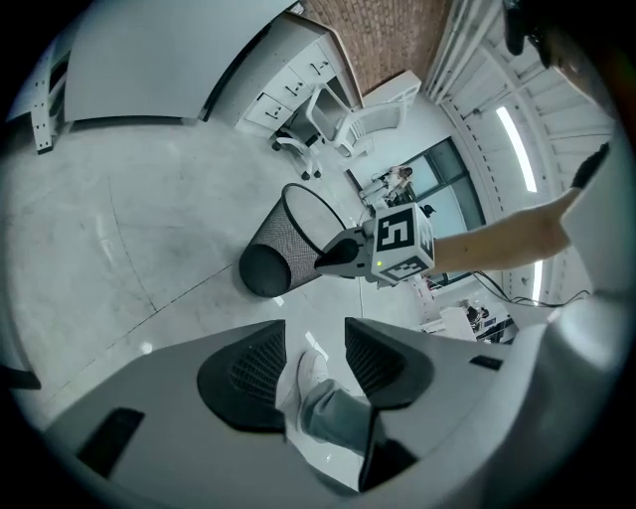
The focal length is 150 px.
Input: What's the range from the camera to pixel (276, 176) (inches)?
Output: ~31.0 inches
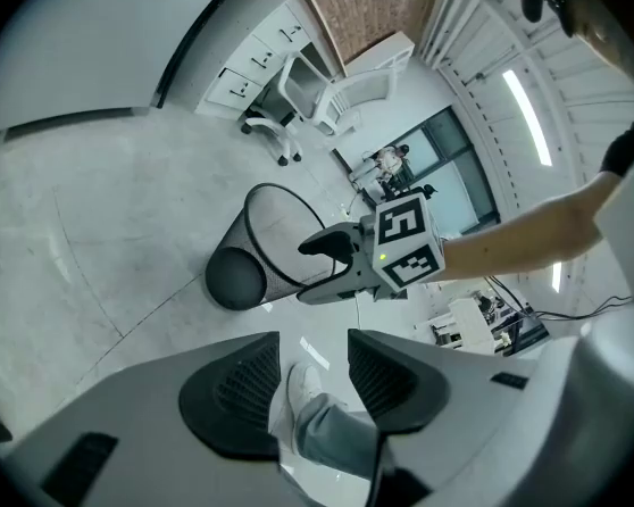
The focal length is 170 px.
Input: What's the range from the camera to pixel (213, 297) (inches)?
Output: ~14.9 inches
